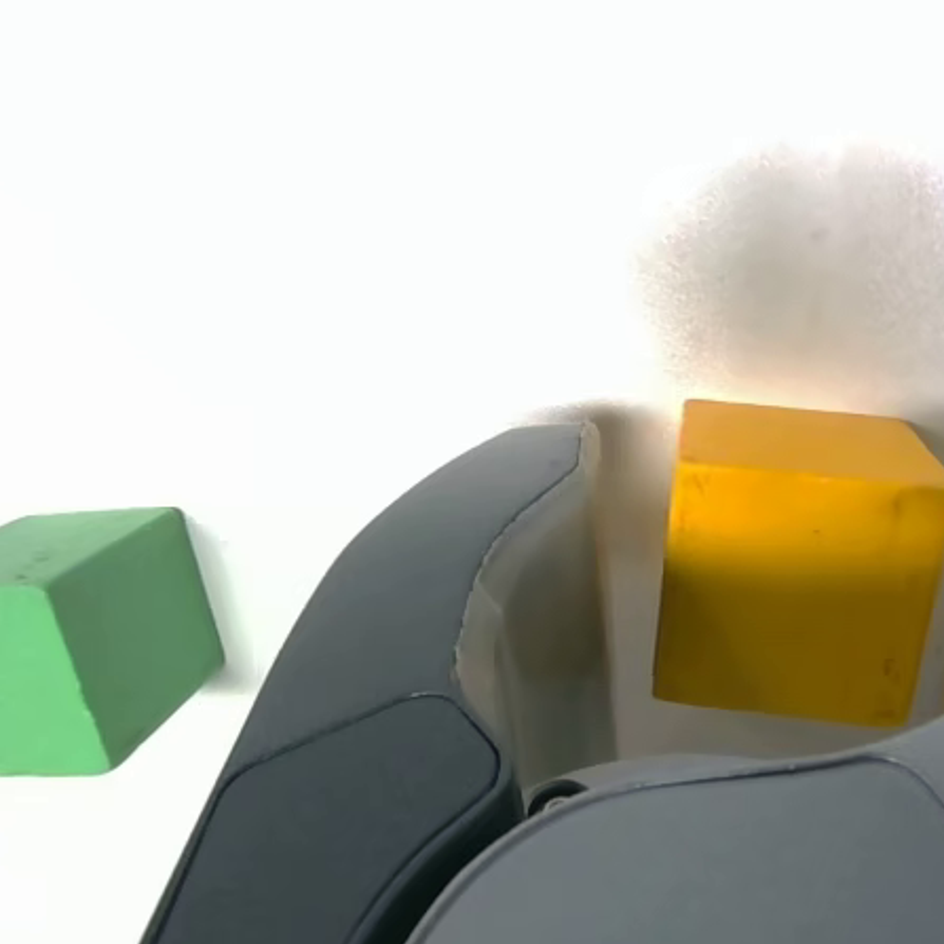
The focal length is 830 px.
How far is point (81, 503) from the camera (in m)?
0.18
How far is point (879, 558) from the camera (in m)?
0.12
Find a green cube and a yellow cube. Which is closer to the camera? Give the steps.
Green cube: at (64, 640), depth ≈ 14.5 cm
Yellow cube: at (803, 558), depth ≈ 12.0 cm
Depths: 12.0 < 14.5
Closer to the camera: yellow cube
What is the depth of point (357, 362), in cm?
16.0
